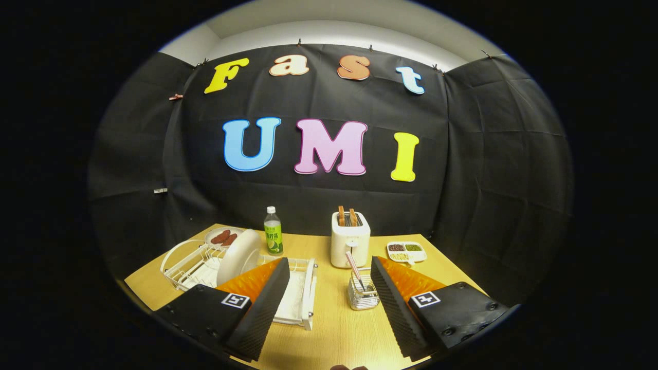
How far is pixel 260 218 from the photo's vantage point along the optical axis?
2.716 ft

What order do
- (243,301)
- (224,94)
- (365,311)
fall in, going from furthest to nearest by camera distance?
1. (224,94)
2. (365,311)
3. (243,301)

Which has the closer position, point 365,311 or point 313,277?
point 365,311

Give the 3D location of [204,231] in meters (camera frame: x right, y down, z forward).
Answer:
(-0.664, 0.234, 0.661)

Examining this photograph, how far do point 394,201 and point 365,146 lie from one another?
1.229ft

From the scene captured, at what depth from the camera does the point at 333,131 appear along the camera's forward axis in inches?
30.47

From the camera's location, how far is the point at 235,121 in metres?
0.704

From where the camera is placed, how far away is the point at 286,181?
801 mm

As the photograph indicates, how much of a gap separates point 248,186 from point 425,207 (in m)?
1.010

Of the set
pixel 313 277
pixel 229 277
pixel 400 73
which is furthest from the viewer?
pixel 400 73

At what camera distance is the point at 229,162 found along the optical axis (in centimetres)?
74.6

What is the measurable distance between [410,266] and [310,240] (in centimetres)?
44.7

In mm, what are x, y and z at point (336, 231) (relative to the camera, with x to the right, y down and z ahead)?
(9, 138, 502)

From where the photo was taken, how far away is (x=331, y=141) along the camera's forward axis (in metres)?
0.782

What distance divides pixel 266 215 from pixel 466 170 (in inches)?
44.76

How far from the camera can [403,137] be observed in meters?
0.810

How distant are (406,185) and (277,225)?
697 millimetres

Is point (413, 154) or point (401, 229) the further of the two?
point (401, 229)

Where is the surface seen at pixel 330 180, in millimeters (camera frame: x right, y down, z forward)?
(-15, -64, 822)

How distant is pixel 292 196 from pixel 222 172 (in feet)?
1.378

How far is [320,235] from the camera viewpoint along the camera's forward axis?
872 millimetres

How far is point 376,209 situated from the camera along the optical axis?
0.877 m

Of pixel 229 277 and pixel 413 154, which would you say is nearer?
pixel 229 277
